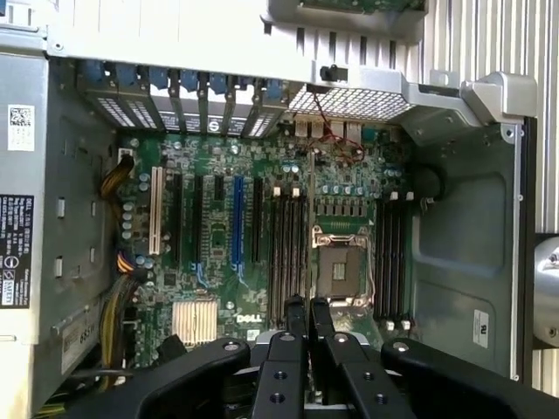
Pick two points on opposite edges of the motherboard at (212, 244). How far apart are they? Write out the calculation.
True span ≈ 26.9 cm
Edge pixels: (122, 250), (374, 234)
Apparent span = √((374 − 122)² + (250 − 234)²) = 253 px
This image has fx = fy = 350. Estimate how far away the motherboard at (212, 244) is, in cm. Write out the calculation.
Depth = focal length × true span / apparent span = 350 × 26.9 / 253 = 37.2 cm
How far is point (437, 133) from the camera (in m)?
0.317
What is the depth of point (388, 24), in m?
0.412
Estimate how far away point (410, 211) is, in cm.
40.6
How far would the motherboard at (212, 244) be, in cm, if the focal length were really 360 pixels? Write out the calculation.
Depth = focal length × true span / apparent span = 360 × 26.9 / 253 = 38.3 cm
